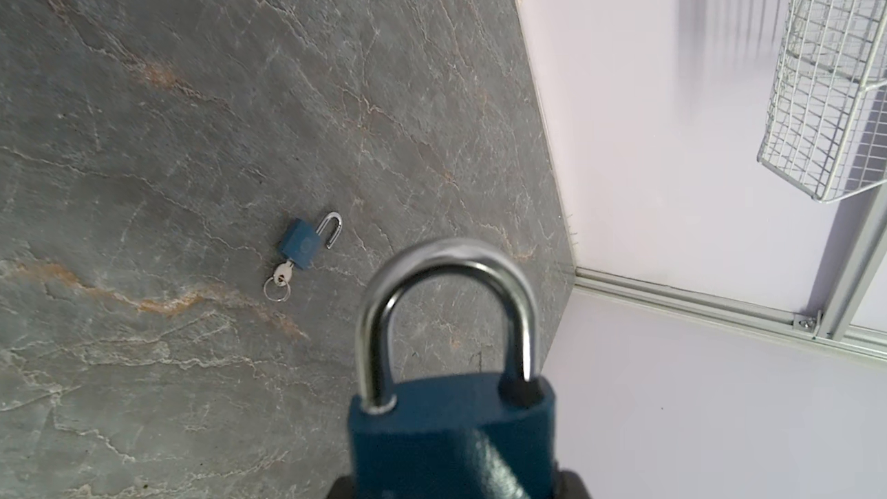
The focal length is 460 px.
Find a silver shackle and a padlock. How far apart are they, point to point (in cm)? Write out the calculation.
Silver shackle: pixel (453, 256), depth ~ 7.7 cm
Padlock: pixel (453, 440), depth ~ 7.8 cm
Difference across the image ~ 2.9 cm
Depth difference = 7.8 - 7.7 = 0.1 cm
Total distance = sqrt(difference across the image**2 + depth difference**2) = sqrt(2.9**2 + 0.1**2) = 2.9 cm
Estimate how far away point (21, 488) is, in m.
0.214
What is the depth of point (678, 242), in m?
0.753
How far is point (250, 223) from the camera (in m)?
0.290
